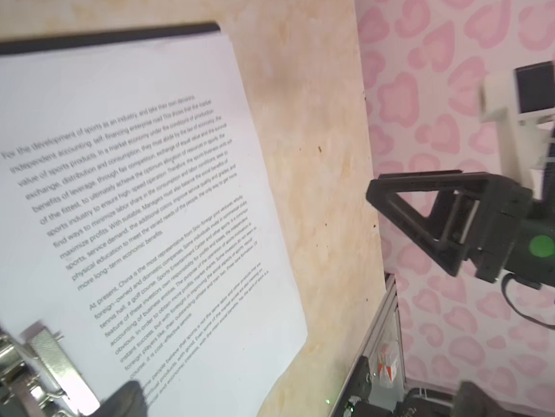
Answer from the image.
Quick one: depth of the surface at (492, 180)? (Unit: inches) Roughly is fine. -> 8 in.
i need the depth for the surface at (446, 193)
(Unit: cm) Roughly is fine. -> 23 cm.
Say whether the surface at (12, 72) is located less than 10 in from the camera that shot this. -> Yes.
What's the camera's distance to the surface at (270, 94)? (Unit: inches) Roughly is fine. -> 13 in.
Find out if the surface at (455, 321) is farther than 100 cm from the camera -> No.
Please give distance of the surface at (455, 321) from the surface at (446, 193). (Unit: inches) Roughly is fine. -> 23 in.
